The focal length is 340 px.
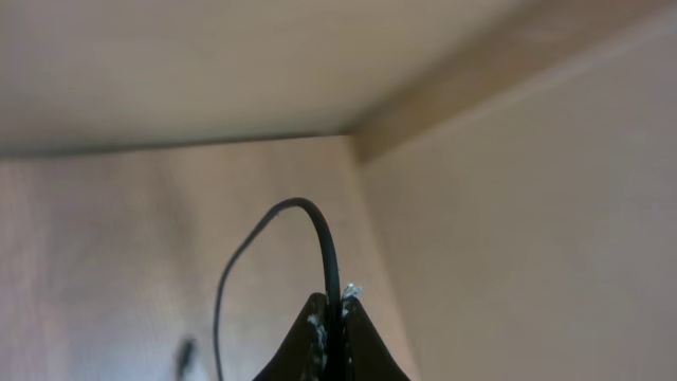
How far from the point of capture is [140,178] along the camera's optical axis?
364 mm

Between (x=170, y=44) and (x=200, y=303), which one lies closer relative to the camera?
(x=170, y=44)

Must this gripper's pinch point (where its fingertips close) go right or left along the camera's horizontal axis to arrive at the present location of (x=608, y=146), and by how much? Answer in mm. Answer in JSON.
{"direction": "right", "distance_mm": 224}

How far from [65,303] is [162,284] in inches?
3.08

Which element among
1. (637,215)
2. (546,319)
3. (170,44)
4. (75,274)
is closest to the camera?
(170,44)

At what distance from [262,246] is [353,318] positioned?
0.358 m

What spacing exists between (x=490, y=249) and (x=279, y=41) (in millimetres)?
297

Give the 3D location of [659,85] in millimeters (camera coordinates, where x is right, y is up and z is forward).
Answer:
(239, 79, 254)

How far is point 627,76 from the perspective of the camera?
26.7 centimetres

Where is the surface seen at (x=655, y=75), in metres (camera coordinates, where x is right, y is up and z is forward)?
(0.236, 0.086, 0.255)

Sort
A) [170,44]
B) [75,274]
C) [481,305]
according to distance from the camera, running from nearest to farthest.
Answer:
1. [170,44]
2. [75,274]
3. [481,305]

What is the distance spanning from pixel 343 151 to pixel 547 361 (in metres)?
0.363

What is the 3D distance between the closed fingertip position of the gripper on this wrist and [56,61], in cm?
26.2

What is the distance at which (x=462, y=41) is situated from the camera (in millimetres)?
366

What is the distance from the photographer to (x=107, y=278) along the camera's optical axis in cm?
32.3

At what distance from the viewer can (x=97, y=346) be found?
1.000ft

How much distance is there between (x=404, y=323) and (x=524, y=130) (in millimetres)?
307

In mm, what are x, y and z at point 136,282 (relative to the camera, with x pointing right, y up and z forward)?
(-200, -90, 336)

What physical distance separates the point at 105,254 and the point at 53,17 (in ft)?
0.709

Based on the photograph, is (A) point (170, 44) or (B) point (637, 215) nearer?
(A) point (170, 44)

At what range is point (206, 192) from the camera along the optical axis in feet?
1.310

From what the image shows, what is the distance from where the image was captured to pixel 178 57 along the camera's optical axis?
0.264 m

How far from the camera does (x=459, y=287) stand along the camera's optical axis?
1.349ft

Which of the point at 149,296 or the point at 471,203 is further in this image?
the point at 471,203

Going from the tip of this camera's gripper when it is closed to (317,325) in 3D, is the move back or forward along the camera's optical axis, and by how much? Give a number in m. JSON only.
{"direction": "back", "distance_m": 0.022}

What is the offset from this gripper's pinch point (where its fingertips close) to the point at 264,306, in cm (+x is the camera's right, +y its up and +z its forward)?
(-8.6, -10.0, 30.3)

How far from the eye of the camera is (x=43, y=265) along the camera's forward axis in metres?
0.301
